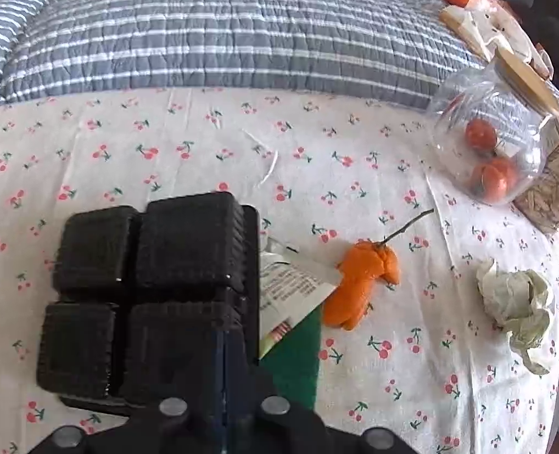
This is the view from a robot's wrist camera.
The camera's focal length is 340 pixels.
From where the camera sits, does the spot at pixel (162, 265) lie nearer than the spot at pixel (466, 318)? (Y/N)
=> Y
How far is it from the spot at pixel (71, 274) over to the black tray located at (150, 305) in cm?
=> The distance is about 5.1 cm.
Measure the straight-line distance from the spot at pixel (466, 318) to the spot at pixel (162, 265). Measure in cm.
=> Estimated: 21.9 cm.
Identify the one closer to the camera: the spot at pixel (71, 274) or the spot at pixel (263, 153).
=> The spot at pixel (71, 274), by the look of it.
